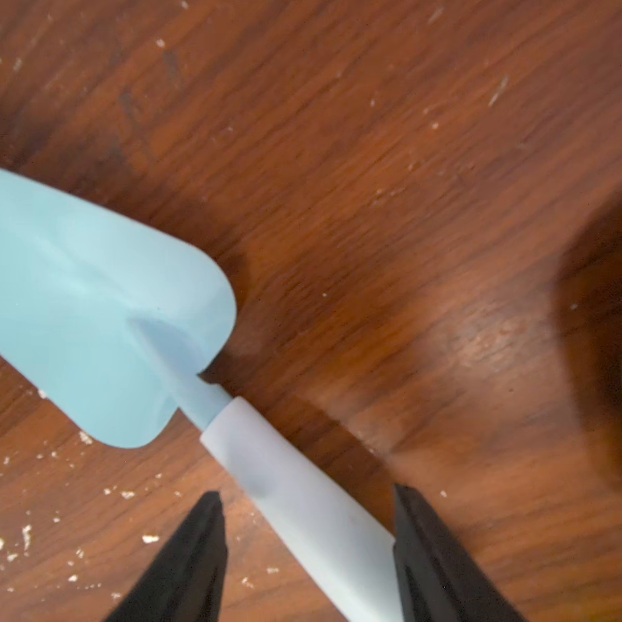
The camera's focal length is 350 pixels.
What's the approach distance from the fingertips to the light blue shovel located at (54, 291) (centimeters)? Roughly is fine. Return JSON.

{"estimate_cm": 5}

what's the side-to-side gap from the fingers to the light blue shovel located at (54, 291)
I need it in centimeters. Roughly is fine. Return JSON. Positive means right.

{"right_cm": -8}

